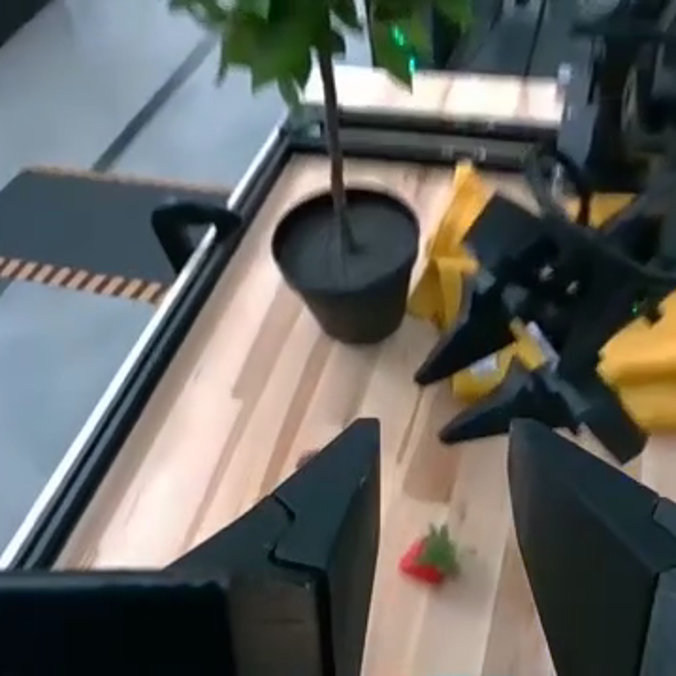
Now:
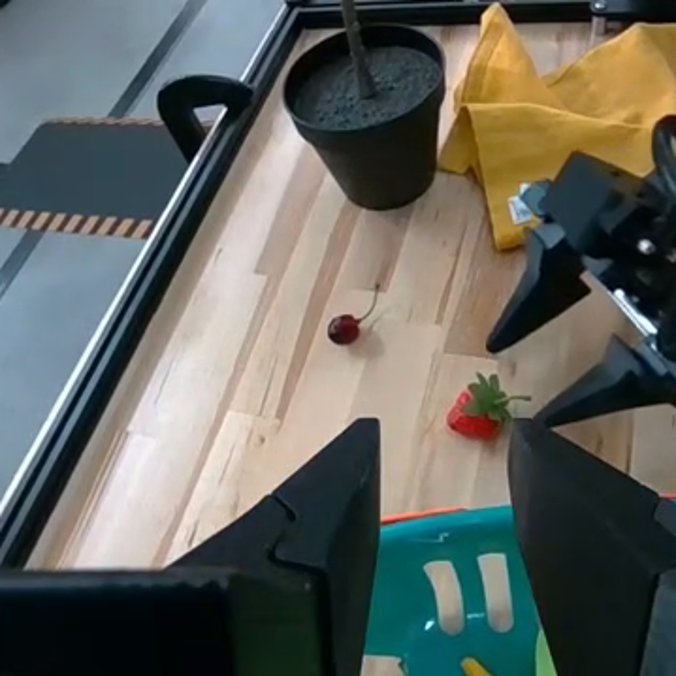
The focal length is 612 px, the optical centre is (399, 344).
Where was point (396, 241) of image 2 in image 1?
[365, 378]
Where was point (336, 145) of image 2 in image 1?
[316, 297]
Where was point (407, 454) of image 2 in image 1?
hidden
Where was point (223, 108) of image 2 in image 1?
[212, 226]
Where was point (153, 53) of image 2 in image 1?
[139, 114]
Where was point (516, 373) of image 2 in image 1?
[465, 519]
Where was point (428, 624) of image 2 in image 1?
out of view
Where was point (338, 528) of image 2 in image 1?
on the gripper
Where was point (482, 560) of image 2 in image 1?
out of view
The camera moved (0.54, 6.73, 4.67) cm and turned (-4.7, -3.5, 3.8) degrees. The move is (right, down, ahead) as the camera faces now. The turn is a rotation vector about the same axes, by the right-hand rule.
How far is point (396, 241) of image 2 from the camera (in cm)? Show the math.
Same point in image 1: (365, 378)
Lens distortion: small
Without the rotation = (365, 378) rotated by (4.7, 3.5, -3.8) degrees = (403, 329)
Shift in y = 329 - 241 = 88 px
Pixels from centre = 329 - 344 = -15 px
Depth = (focal length * move down - pixels from centre * move ahead) / shift = (612 * 6.73 - (-15) * 4.67) / 88 = (4118.76 - (-70.05)) / 88 = 4188.81 / 88 = 47.6 cm
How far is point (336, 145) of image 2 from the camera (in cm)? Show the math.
Same point in image 1: (316, 297)
Lens distortion: small
Without the rotation = (316, 297) rotated by (4.7, 3.5, -3.8) degrees = (349, 251)
Shift in y = 251 - 145 = 106 px
Pixels from centre = 251 - 344 = -93 px
Depth = (focal length * move down - pixels from centre * move ahead) / shift = (612 * 6.73 - (-93) * 4.67) / 106 = (4118.76 - (-434.31)) / 106 = 4553.07 / 106 = 43.0 cm
